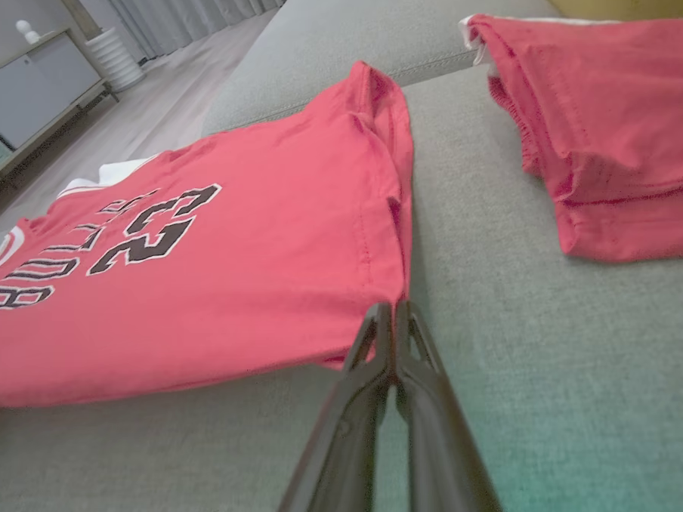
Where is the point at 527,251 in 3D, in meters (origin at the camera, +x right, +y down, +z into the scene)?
(0.082, -0.002, 0.156)

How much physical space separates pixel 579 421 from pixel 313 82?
51.6 centimetres

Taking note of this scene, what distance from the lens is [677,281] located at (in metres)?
0.122

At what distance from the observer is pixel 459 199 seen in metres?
0.193

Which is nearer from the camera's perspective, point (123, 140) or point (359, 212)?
point (359, 212)

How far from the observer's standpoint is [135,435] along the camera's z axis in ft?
0.557

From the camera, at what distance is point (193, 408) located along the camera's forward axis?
0.547 ft

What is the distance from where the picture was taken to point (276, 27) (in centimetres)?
76.8

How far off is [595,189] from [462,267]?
0.062 meters

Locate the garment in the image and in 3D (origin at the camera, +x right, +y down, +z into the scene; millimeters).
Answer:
(206, 269), at (-64, 7, 188)

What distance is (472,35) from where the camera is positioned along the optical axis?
0.656ft

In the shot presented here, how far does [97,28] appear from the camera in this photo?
2.901m

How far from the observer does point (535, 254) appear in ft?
0.503

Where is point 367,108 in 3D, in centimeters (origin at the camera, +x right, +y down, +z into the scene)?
(2.0, -11.0, 28.6)

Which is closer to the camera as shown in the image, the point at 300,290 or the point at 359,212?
the point at 300,290

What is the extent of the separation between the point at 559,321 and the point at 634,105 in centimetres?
9.3

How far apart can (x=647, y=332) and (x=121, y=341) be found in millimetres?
204

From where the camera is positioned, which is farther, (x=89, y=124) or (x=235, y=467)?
(x=89, y=124)
